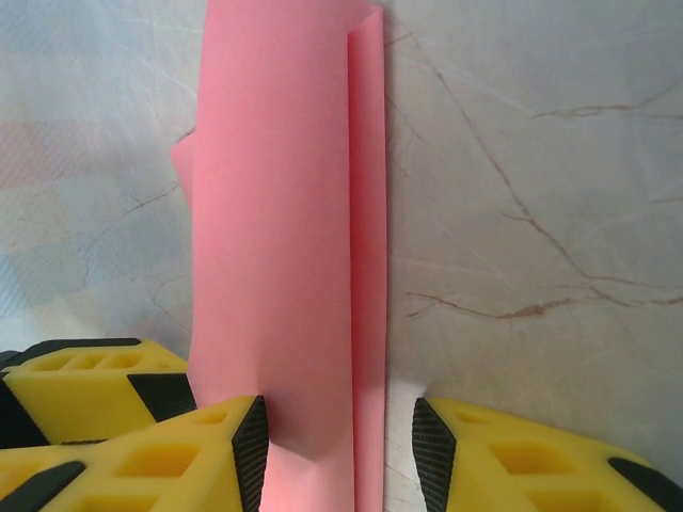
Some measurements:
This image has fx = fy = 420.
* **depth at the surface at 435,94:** 6.8 centimetres
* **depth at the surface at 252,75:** 8.0 centimetres
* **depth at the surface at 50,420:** 12.9 centimetres
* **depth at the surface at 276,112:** 7.9 centimetres
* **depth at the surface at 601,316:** 6.3 centimetres
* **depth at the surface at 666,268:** 5.6 centimetres
